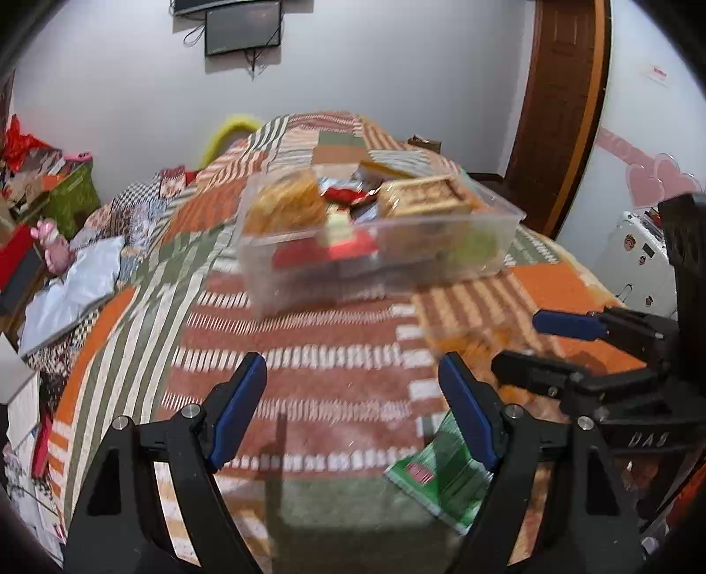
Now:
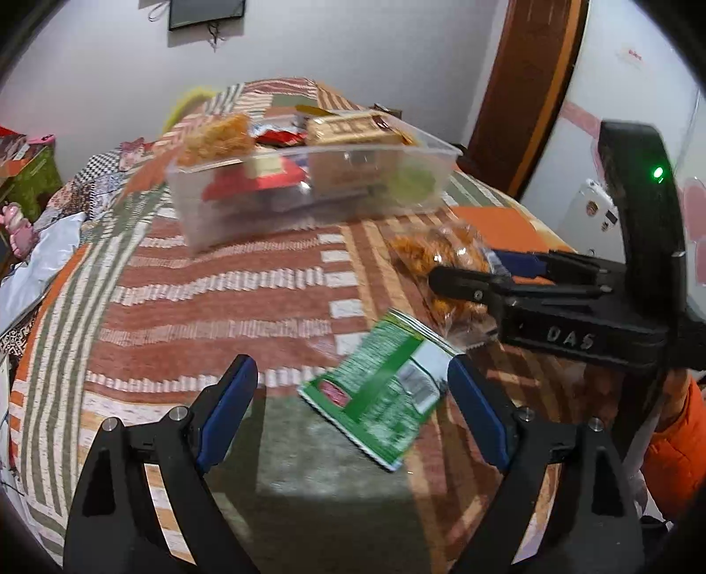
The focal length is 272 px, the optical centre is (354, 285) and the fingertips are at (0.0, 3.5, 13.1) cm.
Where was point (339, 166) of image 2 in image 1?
[413, 237]
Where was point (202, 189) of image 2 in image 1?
[273, 259]
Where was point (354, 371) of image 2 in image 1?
[437, 453]
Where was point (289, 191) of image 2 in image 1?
[359, 260]
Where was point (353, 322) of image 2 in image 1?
[432, 403]
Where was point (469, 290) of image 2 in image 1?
[543, 385]
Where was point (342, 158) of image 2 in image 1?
[416, 230]
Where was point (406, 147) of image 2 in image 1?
[475, 214]
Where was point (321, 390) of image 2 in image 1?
[407, 471]
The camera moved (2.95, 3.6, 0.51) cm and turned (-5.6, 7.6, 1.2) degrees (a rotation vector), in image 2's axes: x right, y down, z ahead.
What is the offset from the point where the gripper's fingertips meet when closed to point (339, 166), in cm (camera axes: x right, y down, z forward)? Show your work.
Same point in image 1: (413, 237)
Lens distortion: too large to triangulate
Depth ≈ 19.7 cm
Right of the camera ≈ -1.1 cm
Down from the camera ≈ -9.3 cm
From the fingertips = (right, down, depth) - fingertips = (-1.1, -9.3, 19.7) - (0.0, 3.5, 13.1) = (-1.1, -12.8, 6.6) cm
Is that point where the fingertips would close? no
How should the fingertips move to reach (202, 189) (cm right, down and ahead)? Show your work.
Same point in image 1: (273, 259)
Lens distortion: too large to triangulate
Depth ≈ 16.6 cm
Right of the camera ≈ -11.0 cm
Down from the camera ≈ -7.0 cm
From the fingertips = (right, down, depth) - fingertips = (-11.0, -7.0, 16.6) - (0.0, 3.5, 13.1) = (-11.0, -10.5, 3.5) cm
Is that point where the fingertips would close? no
